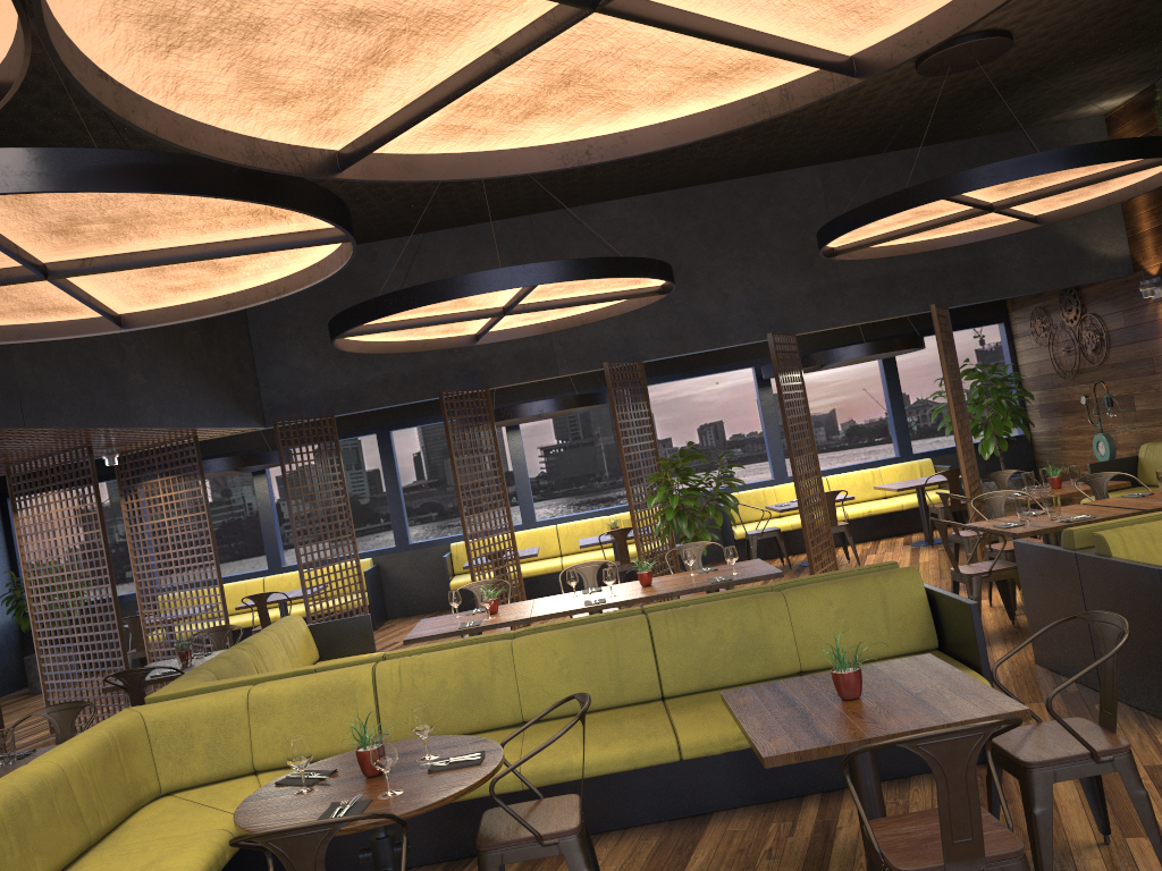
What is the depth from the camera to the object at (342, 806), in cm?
347.7
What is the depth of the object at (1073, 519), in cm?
707.7
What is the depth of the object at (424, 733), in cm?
395.5
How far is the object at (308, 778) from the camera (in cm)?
396.5
